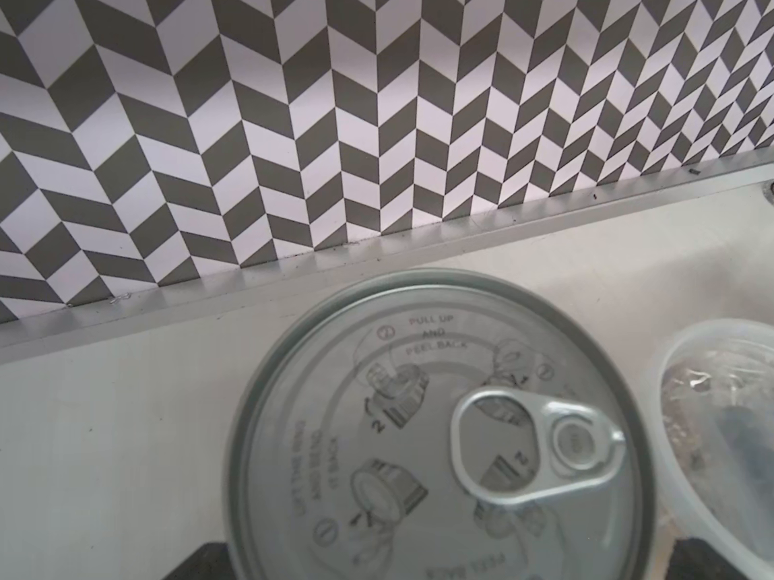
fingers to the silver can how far Approximately 0.029 m.
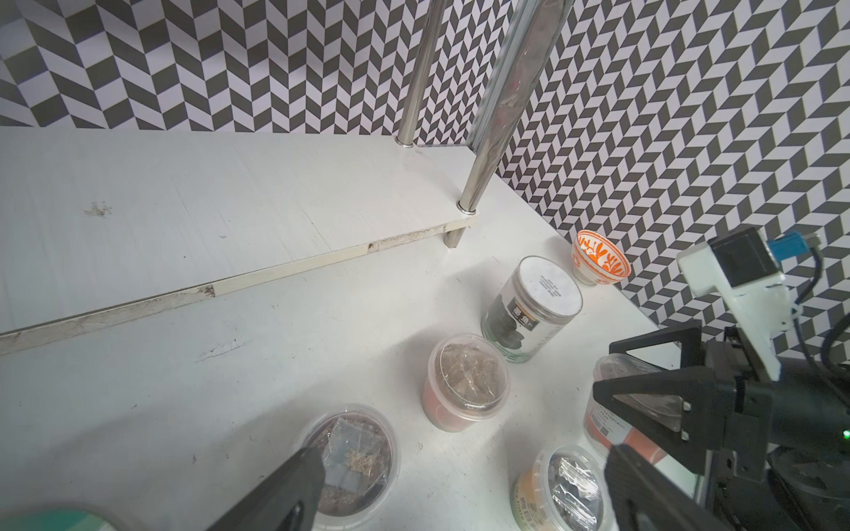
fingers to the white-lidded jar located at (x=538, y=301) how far Approximately 0.238 m.
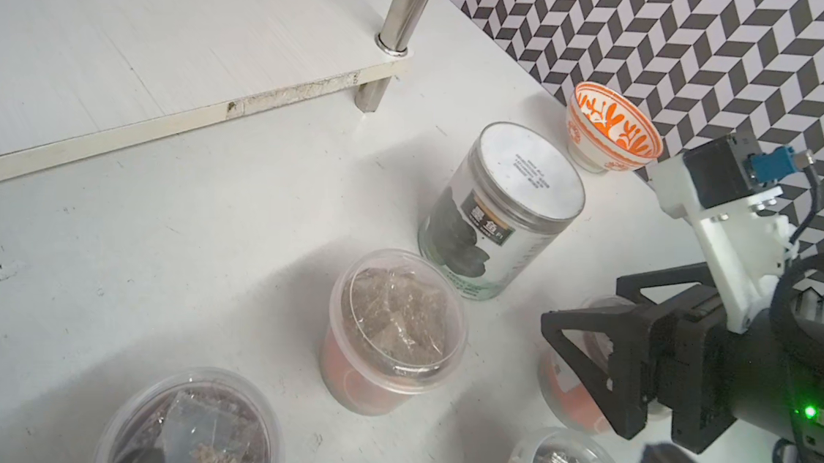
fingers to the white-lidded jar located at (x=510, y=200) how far Approximately 0.235 m.
